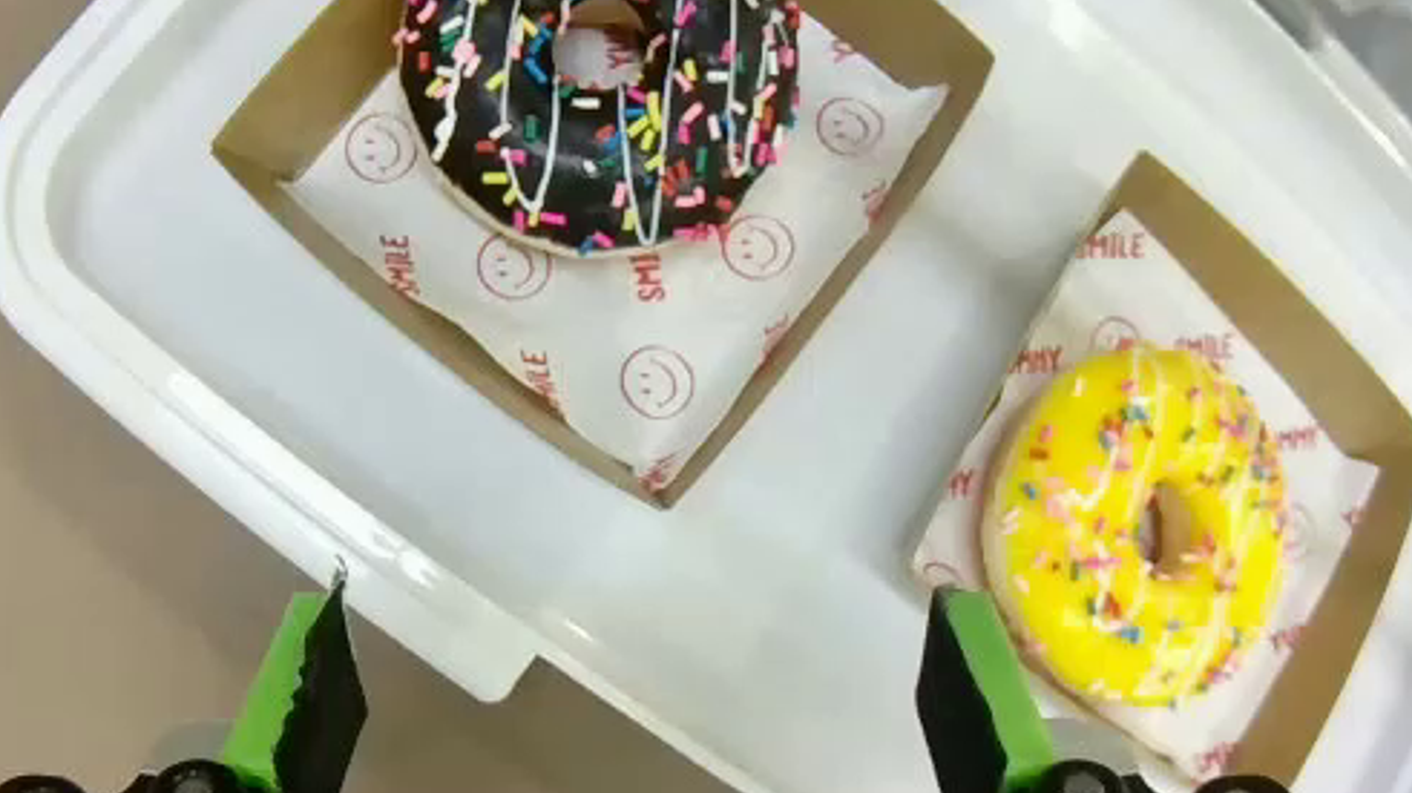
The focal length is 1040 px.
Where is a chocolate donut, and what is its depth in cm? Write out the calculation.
Position in the image: (588, 168)
Opposite edges: (398, 63), (795, 63)
Span in pixels = 795 - 398 = 397 px
Actual span ≈ 9.0 cm
Depth = focal length · actual span / span in pixels = 1040 · 9.0 / 397 = 23.6 cm
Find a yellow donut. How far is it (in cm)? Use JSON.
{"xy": [1137, 435], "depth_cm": 22.5}
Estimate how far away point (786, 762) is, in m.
0.23
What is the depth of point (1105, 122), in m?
0.28
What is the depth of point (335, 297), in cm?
23.8
